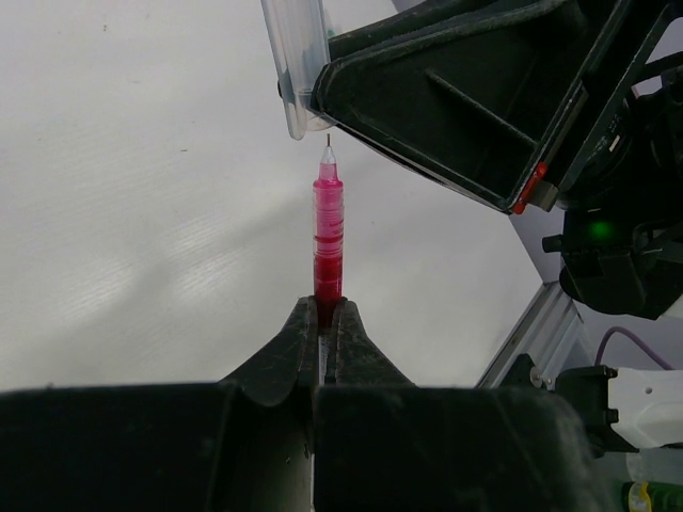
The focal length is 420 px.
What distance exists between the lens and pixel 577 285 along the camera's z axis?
0.822 ft

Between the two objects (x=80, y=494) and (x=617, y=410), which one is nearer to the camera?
(x=80, y=494)

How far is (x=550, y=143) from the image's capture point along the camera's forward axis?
0.145 m

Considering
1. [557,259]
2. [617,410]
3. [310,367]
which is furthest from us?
[557,259]

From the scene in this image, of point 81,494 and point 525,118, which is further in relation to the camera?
point 525,118

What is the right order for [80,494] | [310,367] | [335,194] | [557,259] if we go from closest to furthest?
[80,494] → [310,367] → [335,194] → [557,259]

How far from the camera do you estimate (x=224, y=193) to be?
1.232ft

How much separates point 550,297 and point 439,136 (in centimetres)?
64.3

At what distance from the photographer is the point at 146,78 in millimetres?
360

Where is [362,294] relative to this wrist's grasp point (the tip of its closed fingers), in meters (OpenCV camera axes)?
(0.025, 0.019, 0.294)

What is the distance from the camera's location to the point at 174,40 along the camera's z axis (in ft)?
1.269

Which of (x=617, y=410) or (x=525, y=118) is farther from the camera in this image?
(x=617, y=410)

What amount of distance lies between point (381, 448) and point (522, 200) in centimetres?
13.8

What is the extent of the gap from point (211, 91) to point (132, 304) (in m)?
0.217

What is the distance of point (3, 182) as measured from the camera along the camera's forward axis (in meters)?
0.276

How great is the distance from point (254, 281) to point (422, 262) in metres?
0.230

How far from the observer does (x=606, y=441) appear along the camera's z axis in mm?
413

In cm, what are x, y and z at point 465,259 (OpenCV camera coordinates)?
(16.7, -0.3, 57.5)

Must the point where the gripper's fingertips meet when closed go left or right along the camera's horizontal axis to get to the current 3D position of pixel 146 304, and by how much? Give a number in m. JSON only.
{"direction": "left", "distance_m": 0.142}

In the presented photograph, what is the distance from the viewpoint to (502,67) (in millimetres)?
136

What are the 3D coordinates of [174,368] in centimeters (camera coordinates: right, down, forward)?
(-12.7, 7.9, 31.0)

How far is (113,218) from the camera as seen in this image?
0.312m

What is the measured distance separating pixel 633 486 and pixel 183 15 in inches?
34.32

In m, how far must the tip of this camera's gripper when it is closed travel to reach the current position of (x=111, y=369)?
0.213

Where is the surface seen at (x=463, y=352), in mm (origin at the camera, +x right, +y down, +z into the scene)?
(149, 113, 521)

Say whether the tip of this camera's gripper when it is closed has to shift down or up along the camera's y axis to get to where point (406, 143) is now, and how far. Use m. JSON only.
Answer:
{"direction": "up", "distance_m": 0.052}

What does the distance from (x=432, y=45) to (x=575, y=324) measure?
2.369ft
